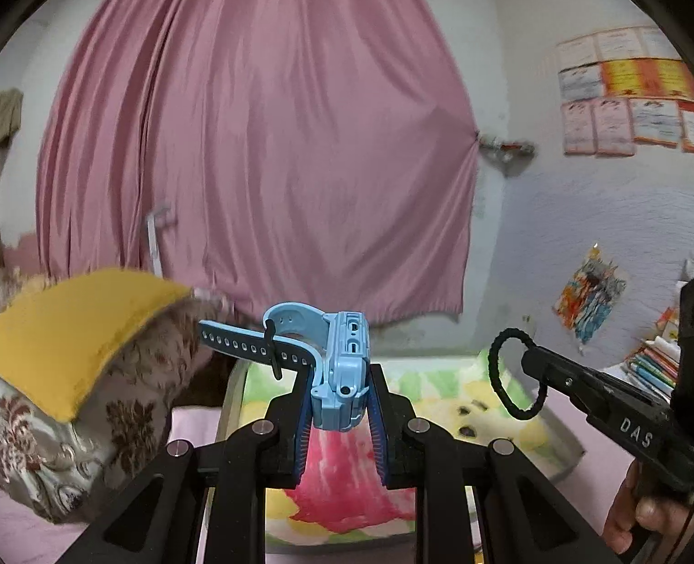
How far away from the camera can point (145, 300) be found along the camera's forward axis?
1.739ft

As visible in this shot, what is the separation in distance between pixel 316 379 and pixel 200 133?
134.1 cm

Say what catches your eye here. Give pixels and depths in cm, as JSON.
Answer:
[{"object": "blue smartwatch", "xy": [341, 376], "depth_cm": 10.4}]

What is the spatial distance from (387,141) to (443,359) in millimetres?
1097

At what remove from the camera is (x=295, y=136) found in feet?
3.74

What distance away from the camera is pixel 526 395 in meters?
0.29

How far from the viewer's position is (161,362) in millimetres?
510

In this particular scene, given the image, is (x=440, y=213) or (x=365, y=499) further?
(x=440, y=213)

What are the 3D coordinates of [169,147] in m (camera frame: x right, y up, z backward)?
(-0.820, 0.649, -1.015)

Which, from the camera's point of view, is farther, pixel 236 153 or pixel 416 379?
pixel 236 153

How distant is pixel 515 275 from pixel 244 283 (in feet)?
4.52

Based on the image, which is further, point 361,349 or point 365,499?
point 365,499

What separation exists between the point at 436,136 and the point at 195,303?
4.115 ft

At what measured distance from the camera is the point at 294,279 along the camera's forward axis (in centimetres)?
131.3

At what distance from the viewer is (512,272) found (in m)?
1.31

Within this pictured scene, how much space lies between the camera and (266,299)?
51.91 inches

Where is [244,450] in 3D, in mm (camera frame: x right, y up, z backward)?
(-27, -44, -60)

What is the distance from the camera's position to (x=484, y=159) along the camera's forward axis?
130.0cm
